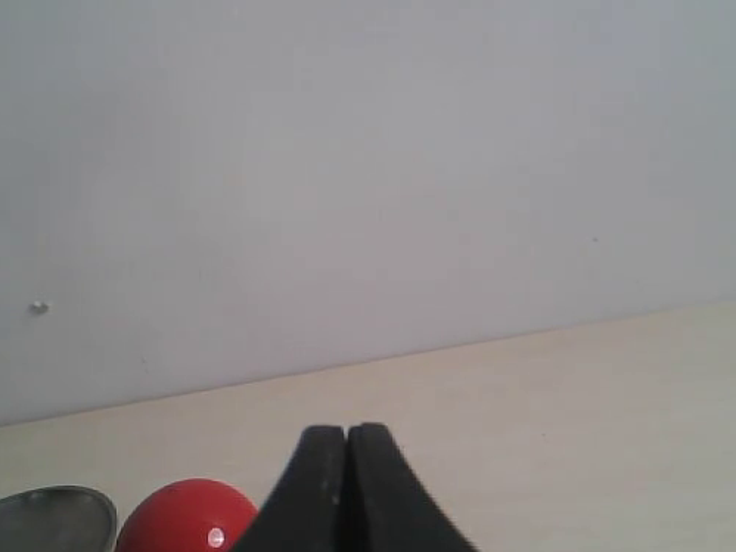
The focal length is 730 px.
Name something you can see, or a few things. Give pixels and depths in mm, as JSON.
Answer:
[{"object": "button", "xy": [182, 540], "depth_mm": 405}]

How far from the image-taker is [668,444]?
0.487 metres

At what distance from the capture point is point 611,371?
0.587 meters

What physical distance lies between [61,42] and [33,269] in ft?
0.713

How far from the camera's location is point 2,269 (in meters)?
0.690

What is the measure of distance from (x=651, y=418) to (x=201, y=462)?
1.138 ft

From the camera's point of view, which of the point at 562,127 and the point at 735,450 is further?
the point at 562,127

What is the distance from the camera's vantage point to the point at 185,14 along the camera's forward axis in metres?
0.593

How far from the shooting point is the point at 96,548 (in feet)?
1.647

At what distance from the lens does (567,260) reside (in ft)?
2.191

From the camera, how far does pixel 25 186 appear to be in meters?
0.657

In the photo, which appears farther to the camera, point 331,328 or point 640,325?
point 331,328

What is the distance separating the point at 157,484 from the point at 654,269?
0.468 meters

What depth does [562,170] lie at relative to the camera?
2.084 ft

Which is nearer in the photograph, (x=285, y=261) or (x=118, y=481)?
(x=118, y=481)

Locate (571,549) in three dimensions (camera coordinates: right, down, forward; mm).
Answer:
(114, 154, 416)

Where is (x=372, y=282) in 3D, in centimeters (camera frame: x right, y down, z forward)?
(0.4, 0.6, 68.3)

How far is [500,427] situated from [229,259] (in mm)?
294
